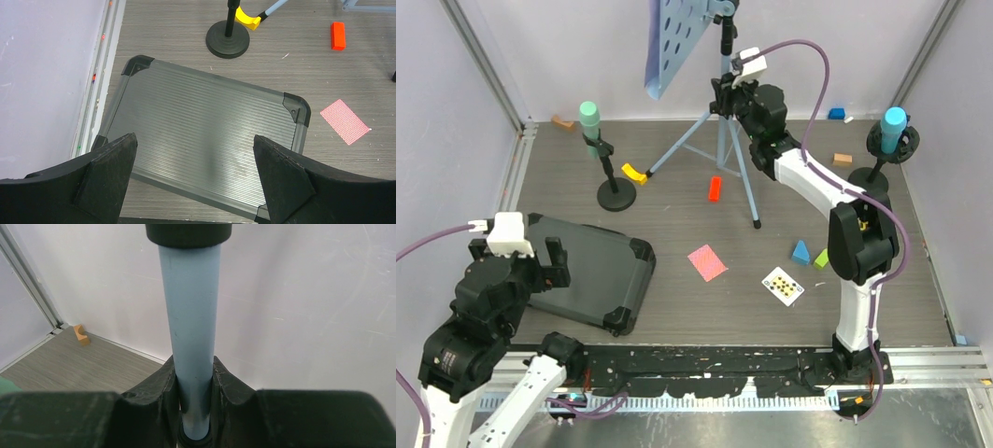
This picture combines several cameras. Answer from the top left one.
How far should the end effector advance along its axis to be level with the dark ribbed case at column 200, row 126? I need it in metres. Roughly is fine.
Around 0.11 m forward.

